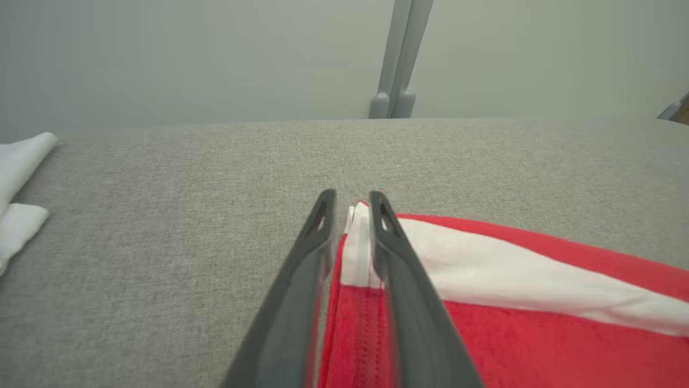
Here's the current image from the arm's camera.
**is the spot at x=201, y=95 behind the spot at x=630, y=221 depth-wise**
yep

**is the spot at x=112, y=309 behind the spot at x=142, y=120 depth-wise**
nope

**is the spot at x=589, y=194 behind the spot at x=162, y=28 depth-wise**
nope

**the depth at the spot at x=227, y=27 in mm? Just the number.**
374

